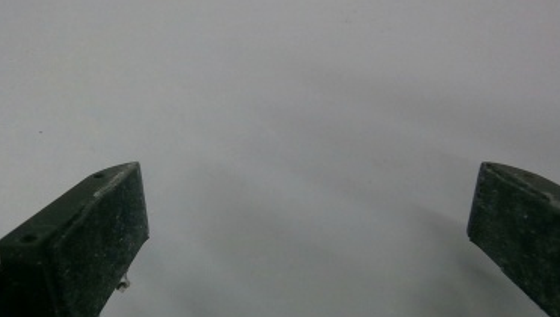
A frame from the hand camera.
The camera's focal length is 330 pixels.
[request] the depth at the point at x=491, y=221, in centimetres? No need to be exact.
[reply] I'd say 8 centimetres.
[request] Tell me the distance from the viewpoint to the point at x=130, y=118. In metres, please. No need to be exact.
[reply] 0.14 metres.
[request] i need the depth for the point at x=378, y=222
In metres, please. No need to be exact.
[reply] 0.11 metres.
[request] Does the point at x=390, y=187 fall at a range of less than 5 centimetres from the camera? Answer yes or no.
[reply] no
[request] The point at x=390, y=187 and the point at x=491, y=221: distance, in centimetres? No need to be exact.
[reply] About 4 centimetres apart.
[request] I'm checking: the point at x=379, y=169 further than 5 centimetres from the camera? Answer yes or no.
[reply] yes
